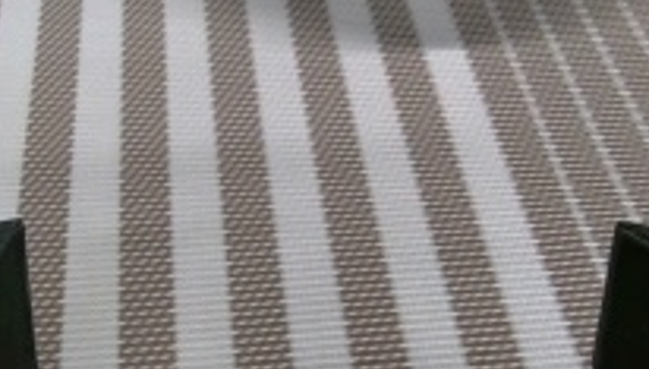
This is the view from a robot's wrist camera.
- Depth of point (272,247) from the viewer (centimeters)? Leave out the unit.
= 14.7
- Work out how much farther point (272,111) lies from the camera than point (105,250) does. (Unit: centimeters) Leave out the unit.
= 2.7
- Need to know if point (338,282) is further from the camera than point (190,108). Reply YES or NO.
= NO
